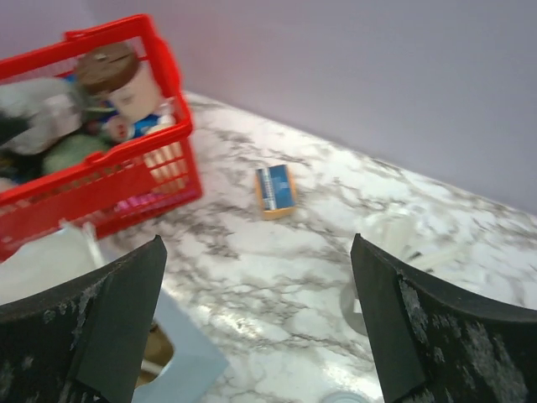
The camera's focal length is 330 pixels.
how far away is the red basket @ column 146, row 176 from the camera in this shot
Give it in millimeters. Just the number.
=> 542
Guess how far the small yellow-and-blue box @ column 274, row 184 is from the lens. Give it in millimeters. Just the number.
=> 659
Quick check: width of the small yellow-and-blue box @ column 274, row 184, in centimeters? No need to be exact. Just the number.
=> 7
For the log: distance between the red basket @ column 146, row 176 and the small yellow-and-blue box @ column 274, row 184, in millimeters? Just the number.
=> 243
